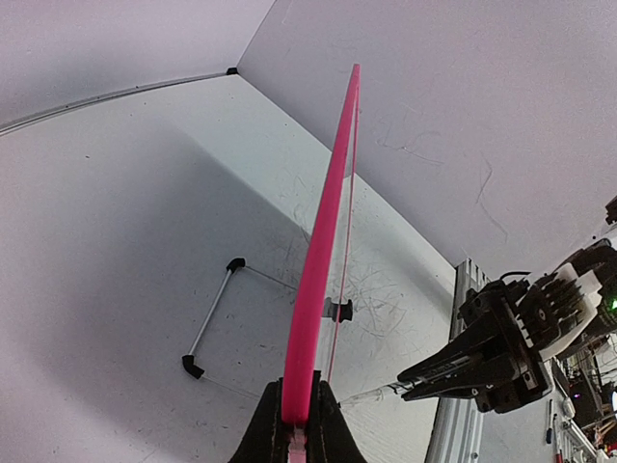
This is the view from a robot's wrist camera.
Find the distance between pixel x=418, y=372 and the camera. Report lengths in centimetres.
It's 19.6 cm away.
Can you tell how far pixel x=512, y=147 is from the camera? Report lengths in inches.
I'd say 22.4 in.
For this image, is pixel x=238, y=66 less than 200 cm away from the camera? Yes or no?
yes
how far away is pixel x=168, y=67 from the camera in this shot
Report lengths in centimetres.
I'd estimate 55.7 cm.
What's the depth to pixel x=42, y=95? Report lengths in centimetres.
It's about 35.2 cm away.
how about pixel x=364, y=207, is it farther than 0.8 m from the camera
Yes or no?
no
